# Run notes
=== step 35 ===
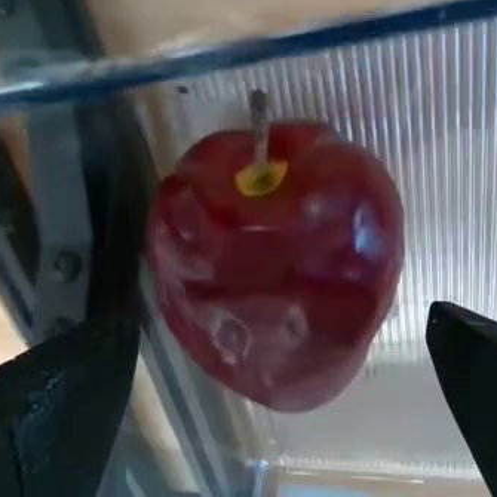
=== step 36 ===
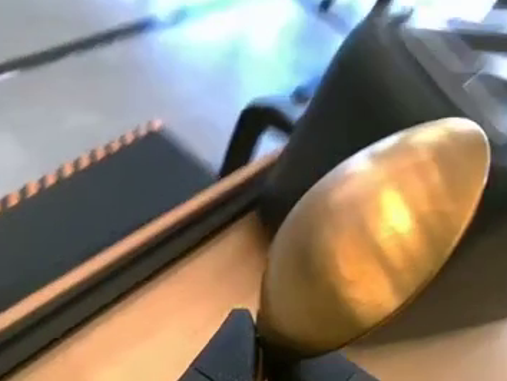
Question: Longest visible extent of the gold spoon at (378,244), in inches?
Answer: Roughly 2.0 in

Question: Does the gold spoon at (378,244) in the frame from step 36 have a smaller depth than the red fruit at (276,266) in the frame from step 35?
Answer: Yes

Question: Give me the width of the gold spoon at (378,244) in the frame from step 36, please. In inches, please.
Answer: Roughly 1.0 in

